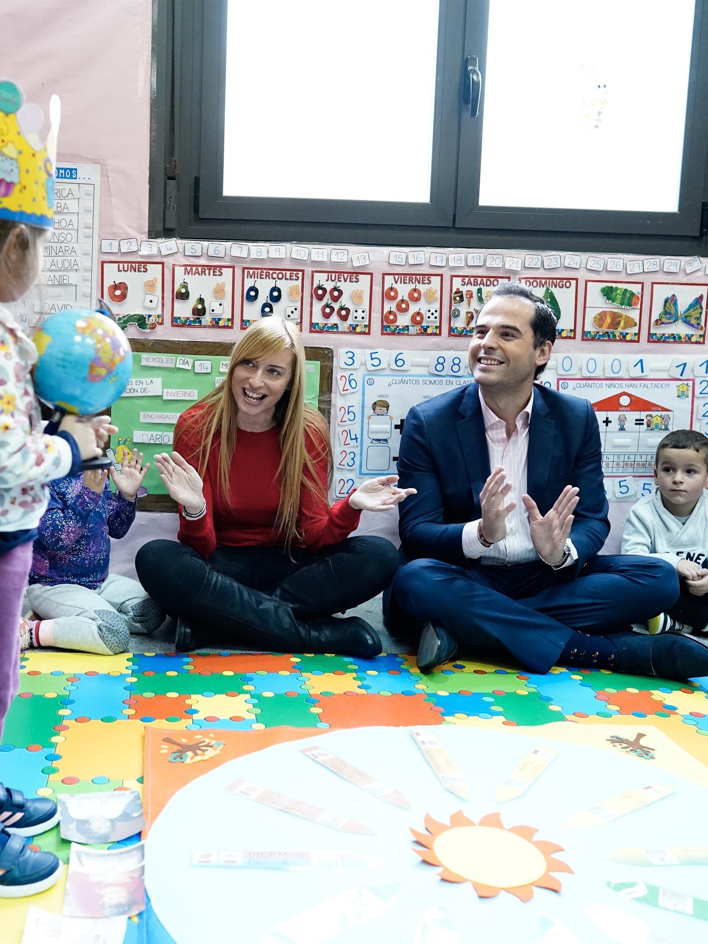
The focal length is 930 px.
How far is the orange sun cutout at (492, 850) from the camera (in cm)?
135.4
